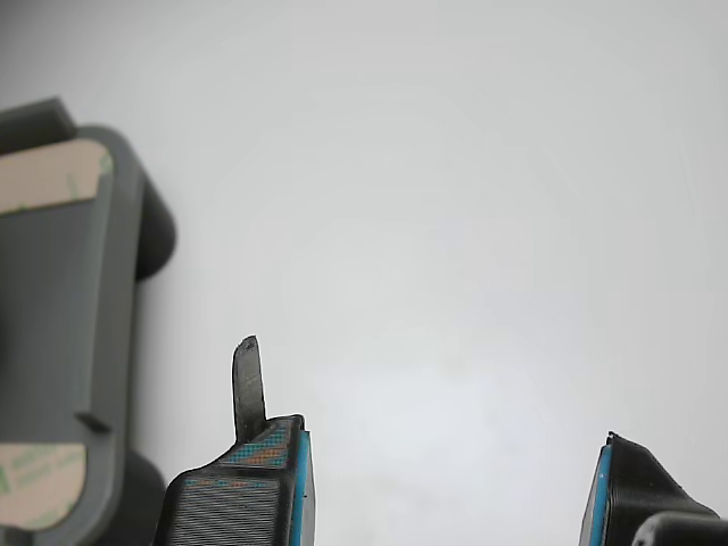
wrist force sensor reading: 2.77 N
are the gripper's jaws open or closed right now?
they're open, with nothing held between them.
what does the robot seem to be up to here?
hard to say, maybe reaching toward something
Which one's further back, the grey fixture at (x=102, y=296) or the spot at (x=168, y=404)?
the spot at (x=168, y=404)
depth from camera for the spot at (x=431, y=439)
about 285 mm
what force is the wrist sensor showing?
the wrist sensor is showing 2.77 N.
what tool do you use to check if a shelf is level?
a spirit level
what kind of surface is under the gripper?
a plain, smooth white surface
